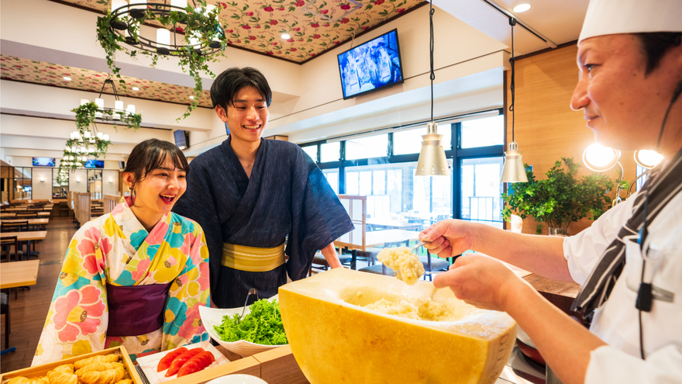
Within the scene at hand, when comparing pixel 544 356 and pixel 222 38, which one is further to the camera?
pixel 222 38

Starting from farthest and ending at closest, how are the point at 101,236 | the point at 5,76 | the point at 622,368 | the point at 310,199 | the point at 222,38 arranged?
the point at 5,76 > the point at 222,38 > the point at 310,199 > the point at 101,236 > the point at 622,368

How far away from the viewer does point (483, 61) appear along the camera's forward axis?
11.3ft

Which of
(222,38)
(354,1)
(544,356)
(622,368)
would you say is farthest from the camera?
(354,1)

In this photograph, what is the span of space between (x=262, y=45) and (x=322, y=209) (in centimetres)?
429

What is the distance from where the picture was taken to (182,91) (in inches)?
292

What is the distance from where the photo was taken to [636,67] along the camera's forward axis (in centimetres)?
47

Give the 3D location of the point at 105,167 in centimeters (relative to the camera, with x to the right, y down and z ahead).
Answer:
(-1296, -137, 1855)

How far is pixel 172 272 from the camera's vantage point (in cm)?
138

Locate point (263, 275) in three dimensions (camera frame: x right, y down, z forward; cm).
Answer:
(-34, 37, 150)

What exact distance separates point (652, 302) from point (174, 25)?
2957 millimetres

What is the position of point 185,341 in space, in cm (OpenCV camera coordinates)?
(-63, 61, 136)

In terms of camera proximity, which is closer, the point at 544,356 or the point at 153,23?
the point at 544,356

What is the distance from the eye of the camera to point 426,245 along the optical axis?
1.02 m

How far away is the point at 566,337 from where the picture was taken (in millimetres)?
432

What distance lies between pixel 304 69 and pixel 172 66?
2.15 metres

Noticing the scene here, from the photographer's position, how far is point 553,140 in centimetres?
324

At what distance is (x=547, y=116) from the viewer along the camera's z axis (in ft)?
10.7

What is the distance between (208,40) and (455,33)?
254cm

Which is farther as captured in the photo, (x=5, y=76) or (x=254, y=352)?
(x=5, y=76)

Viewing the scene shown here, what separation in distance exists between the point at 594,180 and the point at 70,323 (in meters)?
3.41

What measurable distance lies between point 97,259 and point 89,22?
4076 millimetres

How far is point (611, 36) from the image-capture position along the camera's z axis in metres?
0.51
